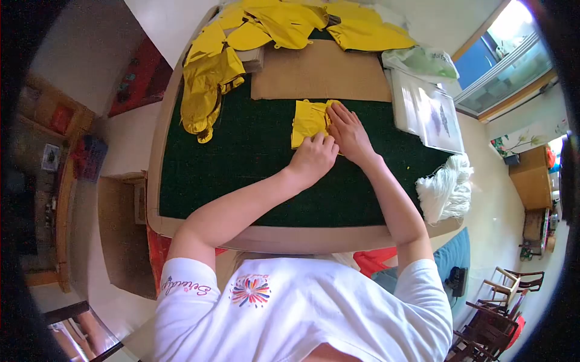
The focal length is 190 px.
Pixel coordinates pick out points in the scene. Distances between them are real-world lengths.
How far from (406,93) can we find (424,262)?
435mm

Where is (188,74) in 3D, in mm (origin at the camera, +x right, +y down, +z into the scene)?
(-285, -286, 391)

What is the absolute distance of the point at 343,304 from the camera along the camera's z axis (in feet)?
0.714

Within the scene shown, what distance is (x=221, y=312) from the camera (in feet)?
0.570

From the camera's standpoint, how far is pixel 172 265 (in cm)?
19.2

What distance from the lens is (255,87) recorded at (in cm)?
42.3

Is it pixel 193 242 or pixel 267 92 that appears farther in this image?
pixel 267 92

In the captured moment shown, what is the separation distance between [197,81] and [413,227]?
606 mm

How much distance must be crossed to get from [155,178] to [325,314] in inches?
18.64

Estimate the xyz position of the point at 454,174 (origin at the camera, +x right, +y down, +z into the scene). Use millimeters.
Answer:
(445, -13, 359)

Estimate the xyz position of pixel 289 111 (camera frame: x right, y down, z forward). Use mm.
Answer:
(-5, -162, 425)

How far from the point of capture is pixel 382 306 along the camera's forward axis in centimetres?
19.8

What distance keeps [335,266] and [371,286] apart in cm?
8.4

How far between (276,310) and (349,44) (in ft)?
2.200

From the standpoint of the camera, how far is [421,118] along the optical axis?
0.400 metres

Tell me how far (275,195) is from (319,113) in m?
0.230

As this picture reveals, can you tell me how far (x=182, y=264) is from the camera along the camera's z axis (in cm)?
19.7

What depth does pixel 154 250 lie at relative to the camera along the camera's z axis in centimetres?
36.3

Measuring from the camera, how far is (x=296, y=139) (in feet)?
1.313
